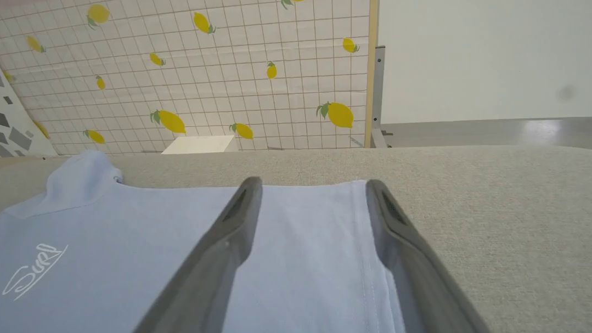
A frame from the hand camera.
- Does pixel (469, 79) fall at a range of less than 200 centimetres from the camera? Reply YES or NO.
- YES
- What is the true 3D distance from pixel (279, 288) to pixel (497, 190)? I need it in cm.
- About 25.1 centimetres
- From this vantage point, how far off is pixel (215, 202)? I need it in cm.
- About 31.3 centimetres
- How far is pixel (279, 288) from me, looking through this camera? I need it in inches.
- About 8.4 inches
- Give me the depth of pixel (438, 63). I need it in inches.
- About 35.3 inches
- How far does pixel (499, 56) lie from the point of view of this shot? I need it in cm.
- About 85.8 centimetres
